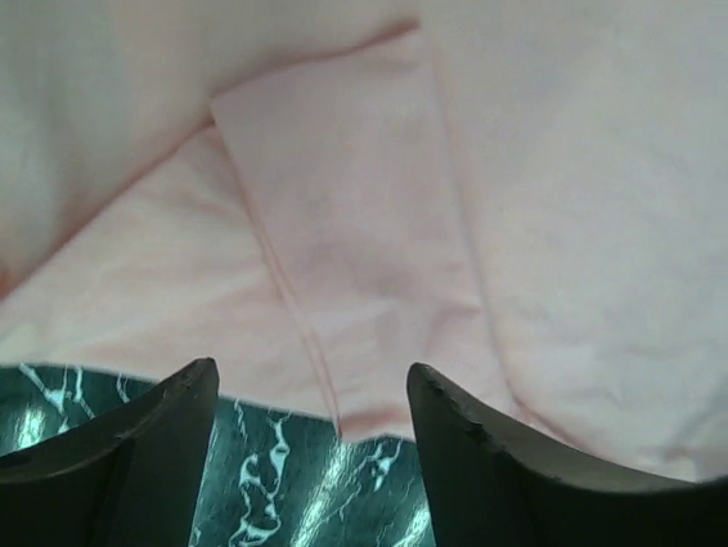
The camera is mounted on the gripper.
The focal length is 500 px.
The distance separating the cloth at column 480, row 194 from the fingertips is 122 millimeters.
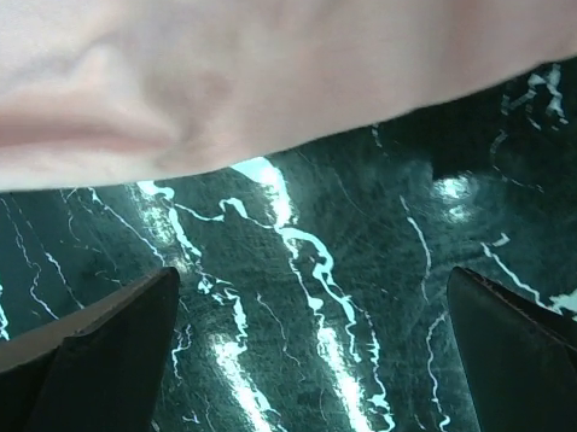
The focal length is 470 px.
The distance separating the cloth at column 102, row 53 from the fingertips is 115 millimeters.
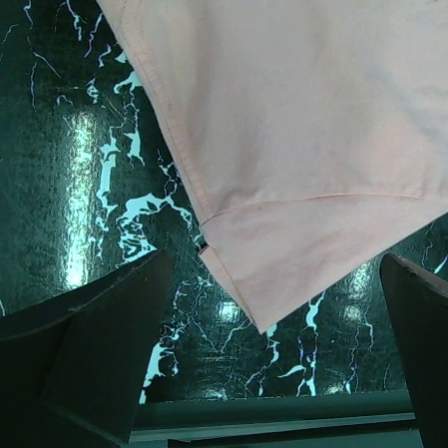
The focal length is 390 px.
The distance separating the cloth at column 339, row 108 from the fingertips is 160 millimeters.
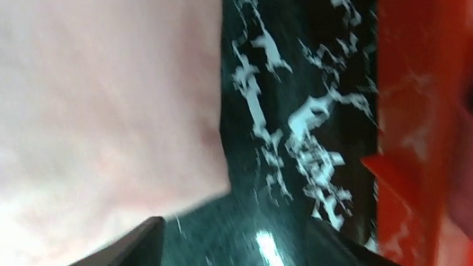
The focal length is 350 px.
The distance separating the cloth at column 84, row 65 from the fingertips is 93 millimeters.
